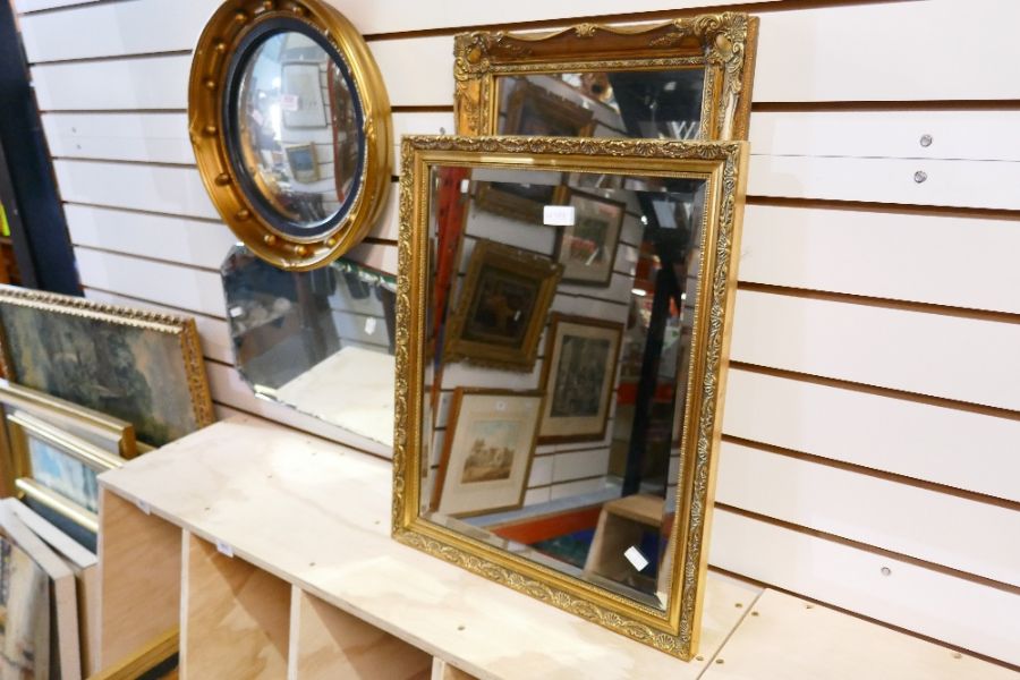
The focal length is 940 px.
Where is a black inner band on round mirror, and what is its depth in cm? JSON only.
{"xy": [298, 128], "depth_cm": 152.3}
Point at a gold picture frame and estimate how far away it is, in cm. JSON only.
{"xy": [700, 404], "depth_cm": 109.0}
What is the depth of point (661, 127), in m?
1.152
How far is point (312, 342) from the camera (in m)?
1.656
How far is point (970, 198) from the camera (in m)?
1.037
